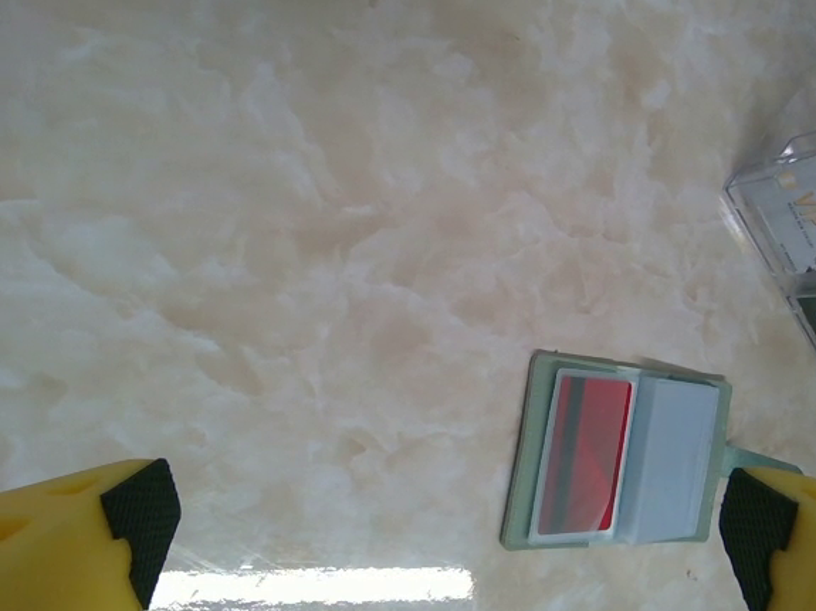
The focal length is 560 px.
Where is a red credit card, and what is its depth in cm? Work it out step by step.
Location: (593, 404)
Edge pixels: (573, 532), (596, 377)
Size in pixels = √((596 − 573)² + (532 − 377)²) = 157 px
Actual size ≈ 8.6 cm
Depth = focal length × actual size ÷ size in pixels = 560 × 8.6 ÷ 157 = 30.7 cm
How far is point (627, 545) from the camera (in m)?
0.33
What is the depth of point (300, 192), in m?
0.24
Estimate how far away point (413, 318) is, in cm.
26.6
